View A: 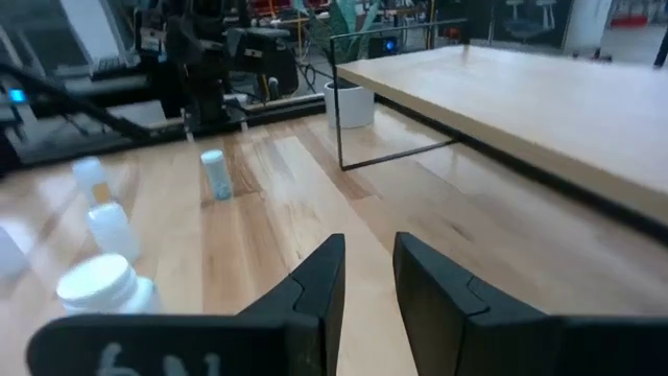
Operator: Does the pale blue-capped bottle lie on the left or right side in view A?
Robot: left
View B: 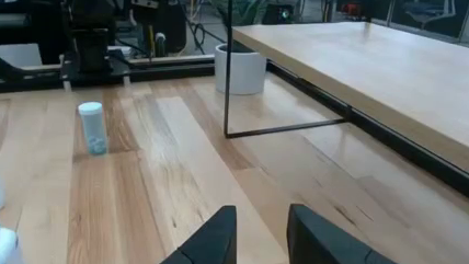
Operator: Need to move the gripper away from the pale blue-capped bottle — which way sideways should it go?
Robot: right
